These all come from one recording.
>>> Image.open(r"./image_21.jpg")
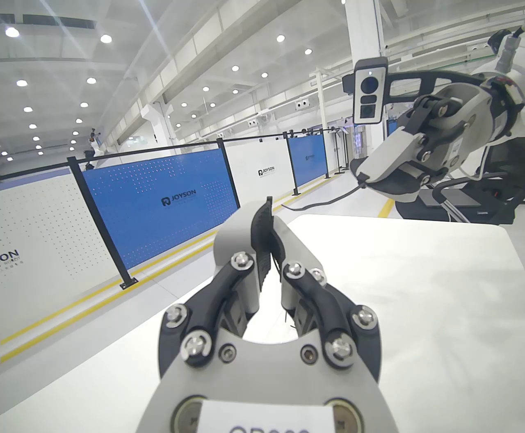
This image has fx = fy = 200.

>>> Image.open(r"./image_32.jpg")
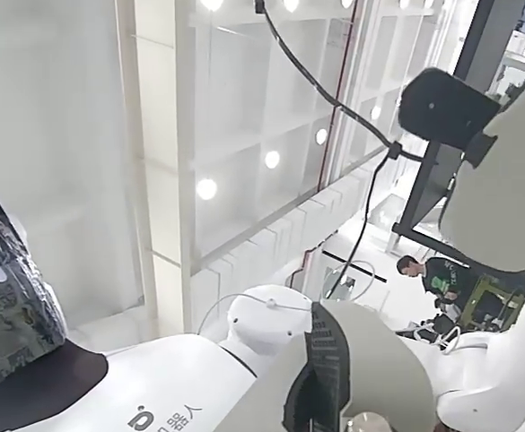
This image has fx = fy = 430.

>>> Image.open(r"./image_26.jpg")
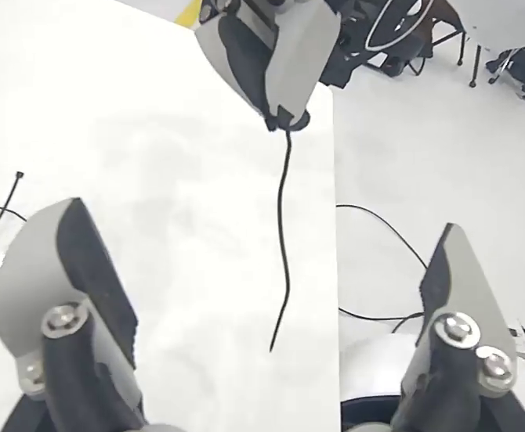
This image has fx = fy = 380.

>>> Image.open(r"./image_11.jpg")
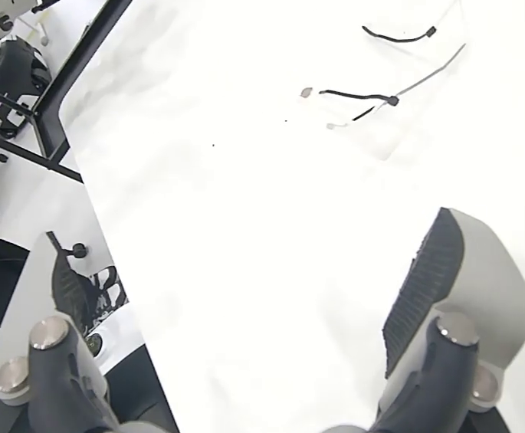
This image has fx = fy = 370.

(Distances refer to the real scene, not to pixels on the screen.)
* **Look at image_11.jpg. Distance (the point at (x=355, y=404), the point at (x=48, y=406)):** 0.18m
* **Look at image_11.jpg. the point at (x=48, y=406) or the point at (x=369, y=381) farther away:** the point at (x=369, y=381)
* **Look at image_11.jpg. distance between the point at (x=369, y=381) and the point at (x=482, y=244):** 0.15m
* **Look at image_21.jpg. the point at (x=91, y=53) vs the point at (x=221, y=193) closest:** the point at (x=221, y=193)
